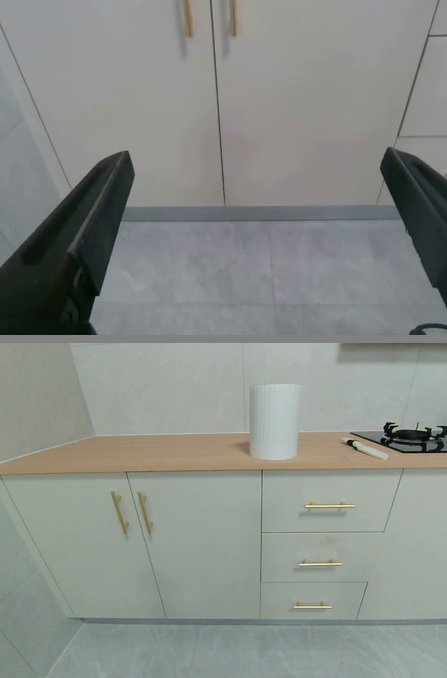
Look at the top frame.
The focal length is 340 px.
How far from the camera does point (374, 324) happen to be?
79.2 cm

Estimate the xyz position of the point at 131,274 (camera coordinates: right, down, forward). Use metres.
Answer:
(-0.251, 0.295, 0.924)

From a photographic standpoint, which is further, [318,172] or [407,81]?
[318,172]

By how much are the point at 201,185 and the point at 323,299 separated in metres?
0.433

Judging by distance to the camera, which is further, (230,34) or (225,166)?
(225,166)

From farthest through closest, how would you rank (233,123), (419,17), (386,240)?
(386,240), (233,123), (419,17)

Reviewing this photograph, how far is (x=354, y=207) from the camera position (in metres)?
1.001

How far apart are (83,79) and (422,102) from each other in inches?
29.48

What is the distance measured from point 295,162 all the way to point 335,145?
104 mm

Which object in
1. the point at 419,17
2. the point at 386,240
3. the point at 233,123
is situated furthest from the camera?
the point at 386,240

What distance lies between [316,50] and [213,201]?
480mm

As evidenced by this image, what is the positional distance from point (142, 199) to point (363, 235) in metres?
0.650

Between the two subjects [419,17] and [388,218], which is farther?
[388,218]

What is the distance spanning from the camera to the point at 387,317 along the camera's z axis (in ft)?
2.626

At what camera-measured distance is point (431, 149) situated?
0.816 meters

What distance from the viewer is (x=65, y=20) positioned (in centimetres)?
65.7

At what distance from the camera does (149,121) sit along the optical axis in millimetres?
790

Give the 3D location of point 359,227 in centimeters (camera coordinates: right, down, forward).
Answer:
(41.7, 18.3, 100.4)

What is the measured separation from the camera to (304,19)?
640mm

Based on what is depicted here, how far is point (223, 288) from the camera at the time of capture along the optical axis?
0.885 meters

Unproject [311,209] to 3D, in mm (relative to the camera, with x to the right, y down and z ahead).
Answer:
(271, 130, 1021)

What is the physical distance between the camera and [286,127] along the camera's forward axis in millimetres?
789

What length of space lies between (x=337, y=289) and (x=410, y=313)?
0.181m
